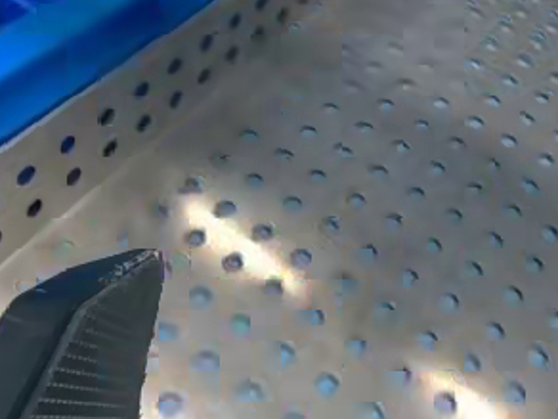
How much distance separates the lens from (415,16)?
0.336 metres

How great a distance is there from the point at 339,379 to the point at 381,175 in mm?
85

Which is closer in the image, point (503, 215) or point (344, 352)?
point (344, 352)

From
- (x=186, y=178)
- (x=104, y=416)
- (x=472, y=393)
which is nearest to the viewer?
(x=104, y=416)

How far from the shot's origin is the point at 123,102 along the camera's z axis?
0.246 metres

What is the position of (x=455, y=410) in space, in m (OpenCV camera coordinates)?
(0.053, 0.060, 0.224)

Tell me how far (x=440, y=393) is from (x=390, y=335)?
0.076 ft

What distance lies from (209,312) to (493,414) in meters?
0.092

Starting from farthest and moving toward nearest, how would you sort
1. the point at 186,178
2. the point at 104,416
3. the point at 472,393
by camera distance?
the point at 186,178
the point at 472,393
the point at 104,416

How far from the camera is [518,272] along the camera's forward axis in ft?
0.842

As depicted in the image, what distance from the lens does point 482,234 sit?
266 mm

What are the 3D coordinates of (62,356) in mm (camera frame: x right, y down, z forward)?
(-20, 14, 73)

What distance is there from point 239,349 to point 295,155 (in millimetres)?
81

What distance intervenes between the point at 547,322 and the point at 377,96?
0.113 metres

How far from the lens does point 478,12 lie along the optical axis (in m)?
0.345

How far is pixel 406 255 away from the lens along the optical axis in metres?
0.257

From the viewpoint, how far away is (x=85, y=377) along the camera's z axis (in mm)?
78

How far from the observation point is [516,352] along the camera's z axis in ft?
0.780

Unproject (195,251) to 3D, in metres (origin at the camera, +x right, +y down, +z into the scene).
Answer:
(-0.026, 0.014, 0.250)

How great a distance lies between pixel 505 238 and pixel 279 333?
91 millimetres

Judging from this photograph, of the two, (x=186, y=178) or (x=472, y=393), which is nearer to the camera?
(x=472, y=393)

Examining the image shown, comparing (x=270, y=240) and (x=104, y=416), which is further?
(x=270, y=240)

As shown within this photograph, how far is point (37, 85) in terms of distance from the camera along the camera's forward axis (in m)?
0.219
